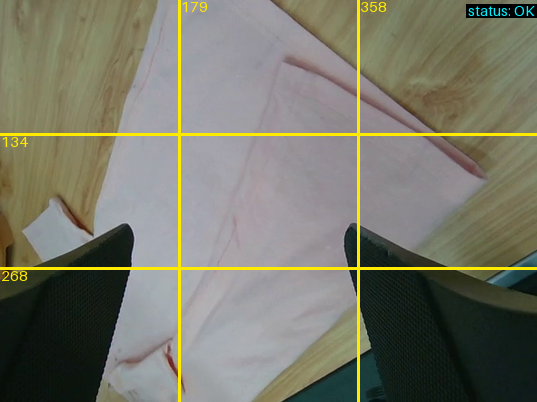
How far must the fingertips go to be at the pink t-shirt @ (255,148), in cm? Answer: 17.3
